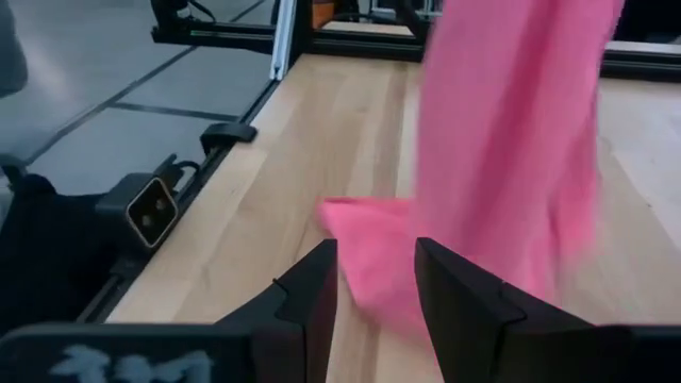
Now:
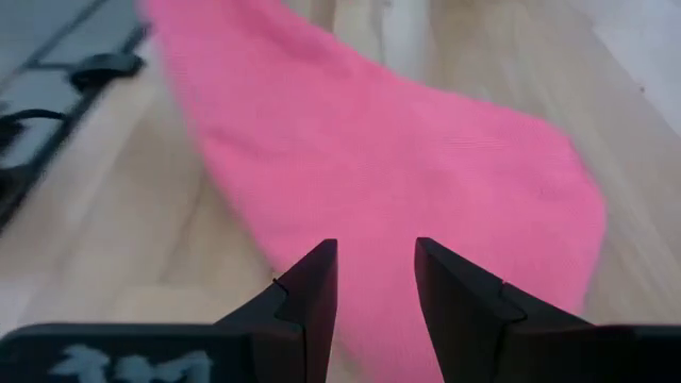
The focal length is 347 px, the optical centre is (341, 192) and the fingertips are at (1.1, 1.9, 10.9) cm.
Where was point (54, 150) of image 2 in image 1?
[195, 192]
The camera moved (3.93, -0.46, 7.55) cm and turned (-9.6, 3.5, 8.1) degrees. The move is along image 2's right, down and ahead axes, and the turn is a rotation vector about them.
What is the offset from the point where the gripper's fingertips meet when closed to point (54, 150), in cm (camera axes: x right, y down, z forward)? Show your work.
Same point in image 1: (195, 192)
Lens distortion: small
With the camera's turn undone = (195, 192) rotated by (9.6, -3.5, -8.1) degrees = (165, 156)
Shift in x = 165 - 54 = 111 px
Pixels from centre = 165 - 341 = -176 px
Depth = (focal length * move right - pixels from centre * move ahead) / shift = (347 * 3.93 - (-176) * 7.55) / 111 = (1363.71 - (-1328.8)) / 111 = 2692.51 / 111 = 24.3 cm
Right of the camera ~ -20.4 cm
Down from the camera ~ -3.0 cm
From the fingertips = (right, down, depth) - fingertips = (-20.4, -3.0, 24.3) - (1.1, 1.9, 10.9) = (-21.5, -4.9, 13.4) cm
If I closed now, would that point be between the fingertips? no
